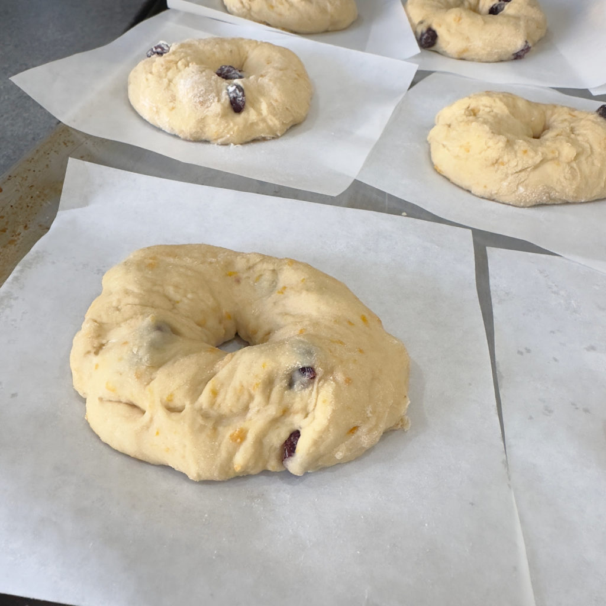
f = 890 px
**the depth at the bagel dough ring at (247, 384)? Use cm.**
It's roughly 26.1 cm from the lens.

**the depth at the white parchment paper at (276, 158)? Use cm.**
It's roughly 36.6 cm from the lens.

